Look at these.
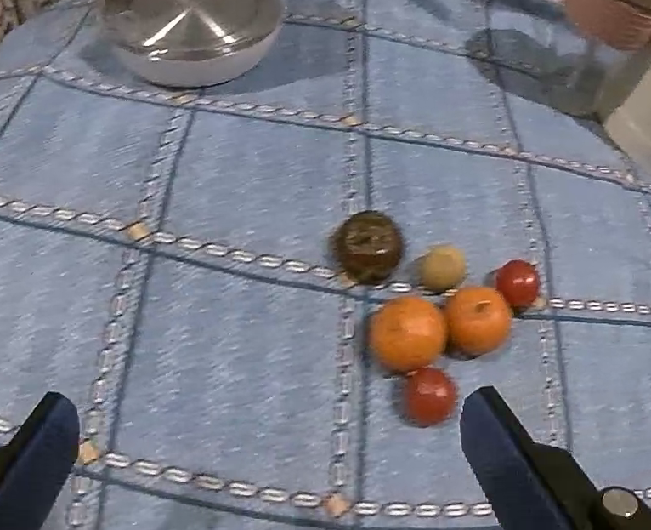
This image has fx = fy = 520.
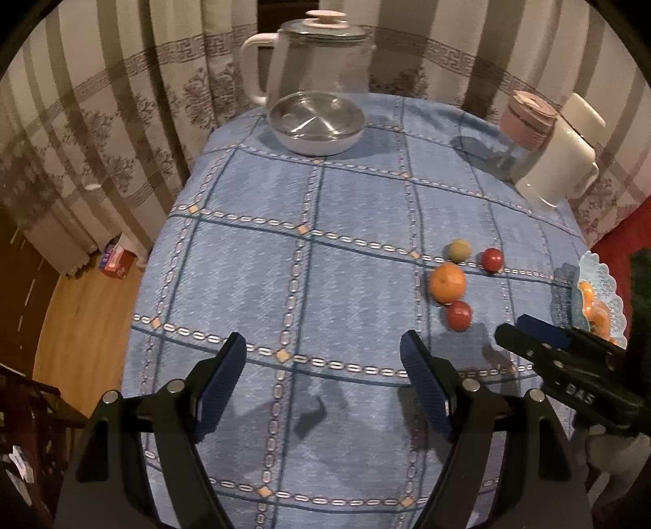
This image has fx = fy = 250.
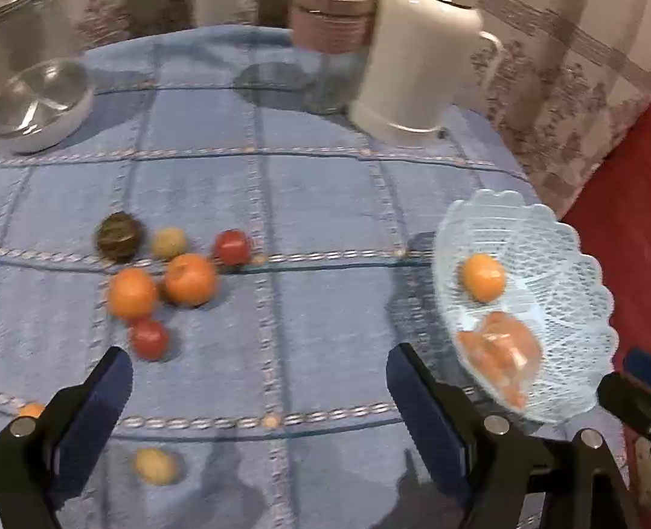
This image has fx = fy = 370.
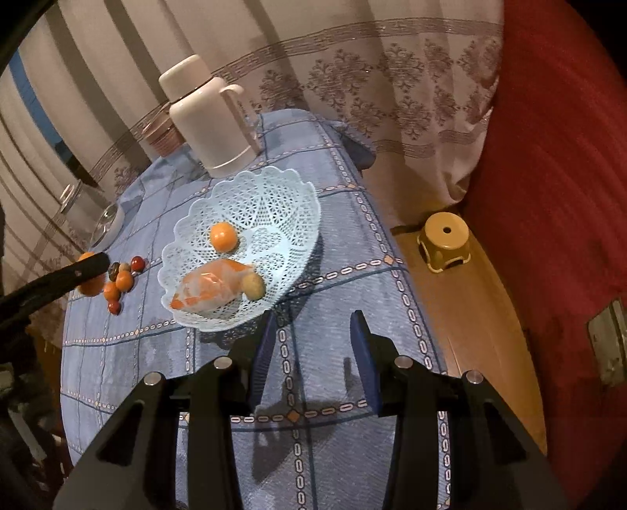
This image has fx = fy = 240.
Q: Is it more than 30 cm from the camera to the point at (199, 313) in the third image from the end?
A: no
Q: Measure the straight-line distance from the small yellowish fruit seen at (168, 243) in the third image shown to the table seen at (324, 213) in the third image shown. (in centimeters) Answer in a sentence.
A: They're about 14.1 cm apart.
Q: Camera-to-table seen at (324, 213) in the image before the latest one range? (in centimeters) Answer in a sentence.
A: The table seen at (324, 213) in the image before the latest one sits about 33.7 cm away.
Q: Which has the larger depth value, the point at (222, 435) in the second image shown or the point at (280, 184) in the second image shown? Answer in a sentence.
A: My answer is the point at (280, 184) in the second image shown.
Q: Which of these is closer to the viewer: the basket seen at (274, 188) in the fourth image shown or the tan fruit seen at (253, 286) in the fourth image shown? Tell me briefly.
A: Should be the tan fruit.
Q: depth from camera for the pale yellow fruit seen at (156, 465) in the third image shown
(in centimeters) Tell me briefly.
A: Estimated at 18.7 cm.
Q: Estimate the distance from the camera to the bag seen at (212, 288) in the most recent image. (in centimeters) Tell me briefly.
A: About 22.6 cm from the camera.
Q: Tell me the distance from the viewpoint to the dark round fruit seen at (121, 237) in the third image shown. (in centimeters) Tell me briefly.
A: Estimated at 26.2 cm.
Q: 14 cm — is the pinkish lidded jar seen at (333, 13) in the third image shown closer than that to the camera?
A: no
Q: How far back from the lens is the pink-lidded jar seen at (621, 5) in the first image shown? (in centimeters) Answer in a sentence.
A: The depth is 32.4 cm.
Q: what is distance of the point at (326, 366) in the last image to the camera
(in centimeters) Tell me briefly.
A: Looks like 20.2 cm.
